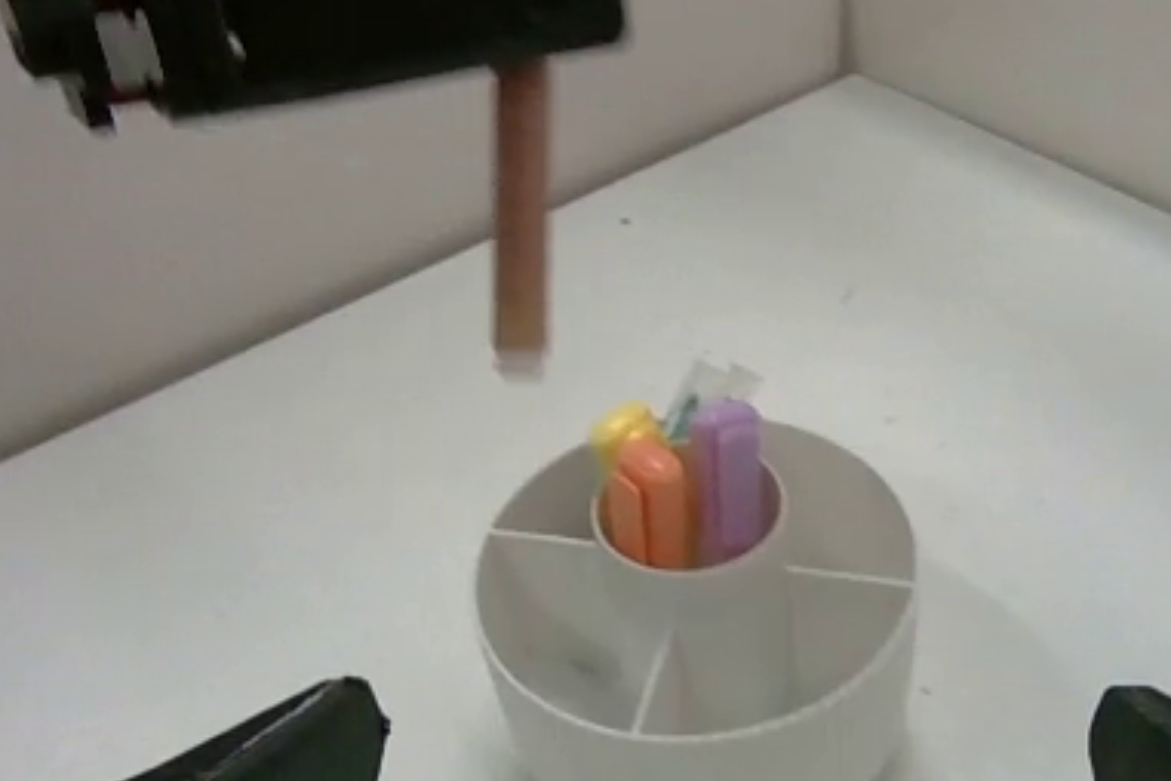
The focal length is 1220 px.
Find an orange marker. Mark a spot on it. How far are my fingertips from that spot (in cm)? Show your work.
Where the fingertips would meet: pixel (727, 712), depth ≈ 14.9 cm
Orange marker: pixel (653, 468), depth ≈ 35.6 cm
Ahead = object depth − fingertip depth = 35.6 − 14.9 = 20.7 cm
Right of the fingertips ≈ -2.2 cm
Down from the fingertips ≈ -4.2 cm
Straight-line distance = √(ahead² + right² + down²) = √(20.7² + (-2.2)² + (-4.2)²) = 21.2 cm
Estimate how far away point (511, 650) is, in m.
0.405
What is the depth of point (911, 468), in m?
0.561
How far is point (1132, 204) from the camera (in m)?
0.712
